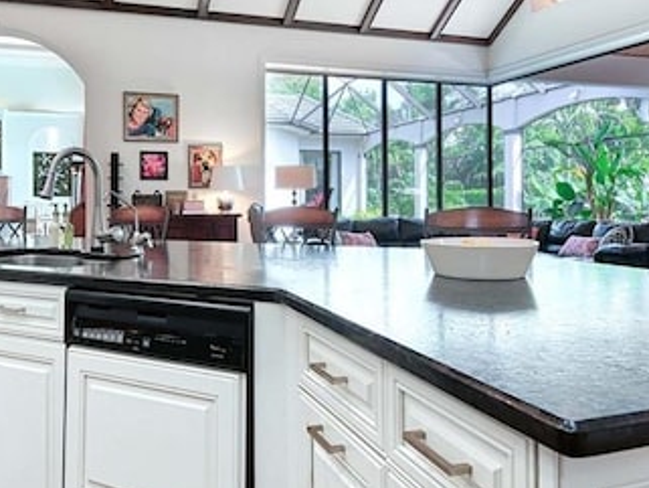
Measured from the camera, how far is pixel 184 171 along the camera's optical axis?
6.66 m

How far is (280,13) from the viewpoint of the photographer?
675cm

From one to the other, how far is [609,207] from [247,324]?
803 centimetres

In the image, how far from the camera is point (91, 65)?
616 centimetres

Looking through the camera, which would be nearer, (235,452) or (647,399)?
(647,399)

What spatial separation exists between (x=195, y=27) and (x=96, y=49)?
1104mm

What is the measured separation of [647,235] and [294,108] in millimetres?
4168

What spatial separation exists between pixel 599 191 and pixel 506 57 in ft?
7.41

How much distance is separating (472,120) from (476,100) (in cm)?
27

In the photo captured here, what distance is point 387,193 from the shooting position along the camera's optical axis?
805 centimetres

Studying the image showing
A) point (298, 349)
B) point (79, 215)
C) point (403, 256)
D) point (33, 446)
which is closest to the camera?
point (298, 349)

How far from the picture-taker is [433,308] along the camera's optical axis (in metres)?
1.14

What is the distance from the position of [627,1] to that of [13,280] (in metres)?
6.11

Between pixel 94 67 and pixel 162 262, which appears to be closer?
pixel 162 262

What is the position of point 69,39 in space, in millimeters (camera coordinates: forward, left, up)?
(6072, 2655, 2126)

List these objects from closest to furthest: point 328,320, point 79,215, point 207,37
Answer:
point 328,320
point 79,215
point 207,37

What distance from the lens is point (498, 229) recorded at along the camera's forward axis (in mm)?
2706

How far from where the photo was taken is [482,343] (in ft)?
2.89

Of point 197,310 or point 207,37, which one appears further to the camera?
point 207,37

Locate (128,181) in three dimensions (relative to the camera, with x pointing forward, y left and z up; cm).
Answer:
(642, 211, 68)

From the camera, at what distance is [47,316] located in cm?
171

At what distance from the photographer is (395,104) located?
785 cm

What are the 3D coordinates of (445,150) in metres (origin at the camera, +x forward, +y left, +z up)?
(8.13, -1.54, 1.23)
